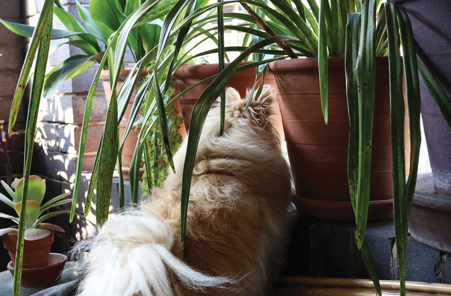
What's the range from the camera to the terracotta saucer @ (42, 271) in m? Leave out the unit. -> 1.35
